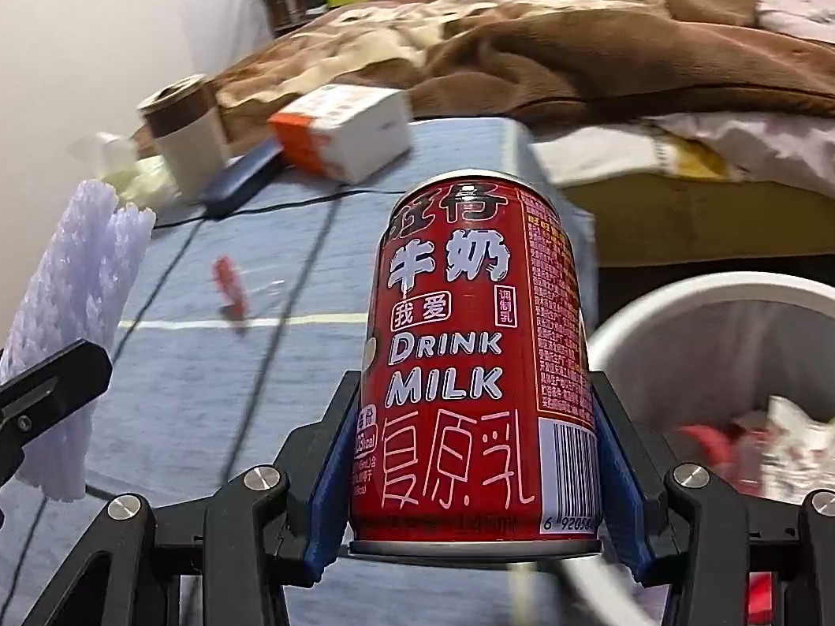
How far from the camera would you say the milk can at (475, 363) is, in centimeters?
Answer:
8.6
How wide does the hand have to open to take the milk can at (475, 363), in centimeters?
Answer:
4.5
